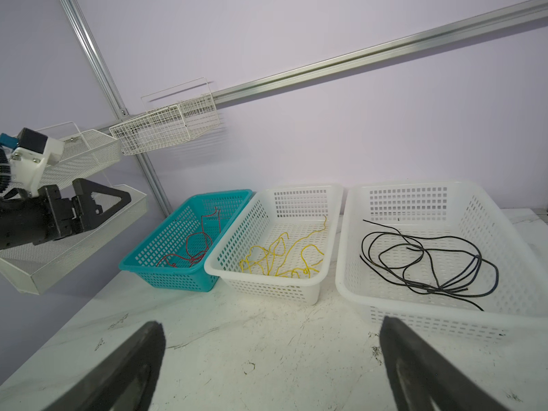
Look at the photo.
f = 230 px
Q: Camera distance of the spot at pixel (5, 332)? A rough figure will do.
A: The depth is 21 inches.
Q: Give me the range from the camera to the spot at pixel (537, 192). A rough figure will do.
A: It's roughly 22 inches from the lens.
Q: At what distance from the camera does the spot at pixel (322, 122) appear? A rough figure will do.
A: I'd estimate 24 inches.
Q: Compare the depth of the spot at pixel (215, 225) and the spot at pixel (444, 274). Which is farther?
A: The more distant is the spot at pixel (215, 225).
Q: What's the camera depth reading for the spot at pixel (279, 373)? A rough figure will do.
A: Estimated at 15 inches.
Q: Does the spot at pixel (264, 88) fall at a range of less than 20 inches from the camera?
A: No
